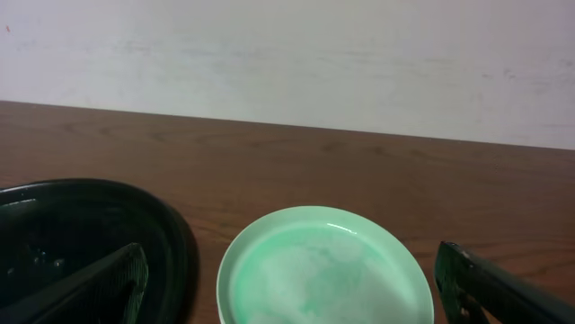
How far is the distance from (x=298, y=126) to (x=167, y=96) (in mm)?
293

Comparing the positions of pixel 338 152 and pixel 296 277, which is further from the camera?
pixel 338 152

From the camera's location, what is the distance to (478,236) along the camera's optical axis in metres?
0.36

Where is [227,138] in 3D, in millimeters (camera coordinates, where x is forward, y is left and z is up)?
(574, 112, 44)

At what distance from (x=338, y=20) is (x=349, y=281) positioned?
446mm

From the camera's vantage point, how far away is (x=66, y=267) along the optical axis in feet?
0.96

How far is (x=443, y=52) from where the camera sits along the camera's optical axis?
531mm

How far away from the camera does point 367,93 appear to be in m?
0.58

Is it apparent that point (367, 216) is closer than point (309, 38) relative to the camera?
Yes

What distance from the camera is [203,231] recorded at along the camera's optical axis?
1.154ft

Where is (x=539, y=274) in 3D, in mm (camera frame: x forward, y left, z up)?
(314, -277, -123)

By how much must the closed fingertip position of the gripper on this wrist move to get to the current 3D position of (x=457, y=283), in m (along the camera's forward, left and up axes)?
(-0.012, -0.050, 0.000)

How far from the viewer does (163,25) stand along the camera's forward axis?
1.838ft

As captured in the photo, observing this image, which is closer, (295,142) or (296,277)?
(296,277)

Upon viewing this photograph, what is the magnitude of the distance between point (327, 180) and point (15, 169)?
49.0 centimetres

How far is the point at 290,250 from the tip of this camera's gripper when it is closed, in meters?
0.23

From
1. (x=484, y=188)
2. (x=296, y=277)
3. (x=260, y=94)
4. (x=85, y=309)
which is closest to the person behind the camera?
(x=85, y=309)

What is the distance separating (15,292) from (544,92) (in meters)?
0.82

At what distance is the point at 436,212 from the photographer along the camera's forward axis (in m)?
0.40

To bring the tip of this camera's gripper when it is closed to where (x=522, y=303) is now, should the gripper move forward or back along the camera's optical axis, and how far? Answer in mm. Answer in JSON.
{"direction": "back", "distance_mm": 34}

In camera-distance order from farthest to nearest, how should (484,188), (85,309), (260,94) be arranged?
(260,94), (484,188), (85,309)

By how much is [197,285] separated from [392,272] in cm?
19.6

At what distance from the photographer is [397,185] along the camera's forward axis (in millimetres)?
449

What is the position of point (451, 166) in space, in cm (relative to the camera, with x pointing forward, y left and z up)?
(50.9, -29.2, -1.1)

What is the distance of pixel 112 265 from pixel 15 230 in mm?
366

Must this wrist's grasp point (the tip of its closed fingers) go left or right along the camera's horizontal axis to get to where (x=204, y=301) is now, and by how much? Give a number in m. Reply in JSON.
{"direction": "left", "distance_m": 0.076}

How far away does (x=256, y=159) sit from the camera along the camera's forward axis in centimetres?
50.6
